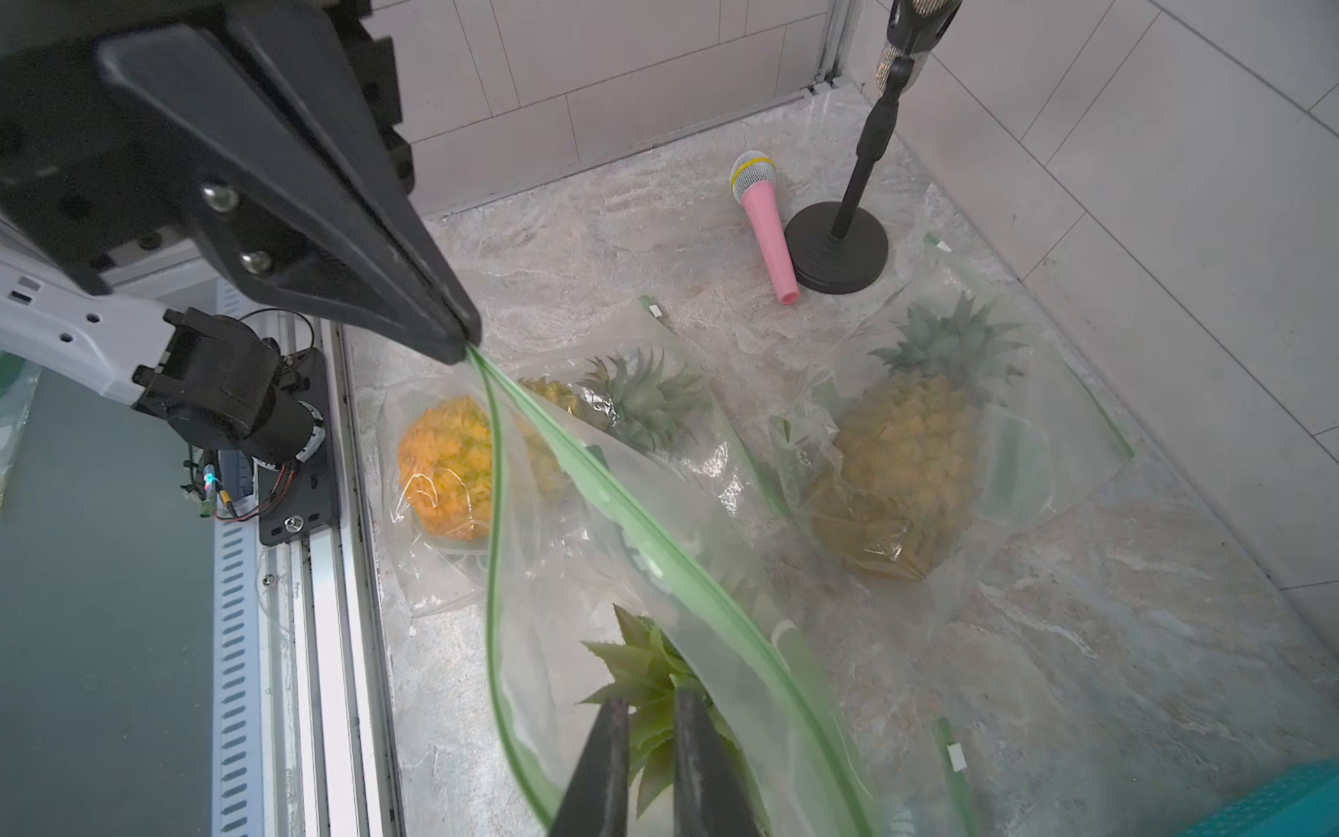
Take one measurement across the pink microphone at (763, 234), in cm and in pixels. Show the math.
True size ~ 15.8 cm
Edge pixels: (748, 151), (775, 293)
Size in pixels = sqrt((775 - 748)**2 + (293 - 151)**2) = 145 px
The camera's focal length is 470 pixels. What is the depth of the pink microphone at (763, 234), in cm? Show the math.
Distance from the camera = focal length * true size / size in pixels = 470 * 15.8 / 145 = 51.2 cm
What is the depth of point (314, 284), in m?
0.14
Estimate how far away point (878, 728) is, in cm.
36.4
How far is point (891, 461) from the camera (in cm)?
33.2
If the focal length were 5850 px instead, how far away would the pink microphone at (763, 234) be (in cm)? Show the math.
Distance from the camera = focal length * true size / size in pixels = 5850 * 15.8 / 145 = 637.4 cm
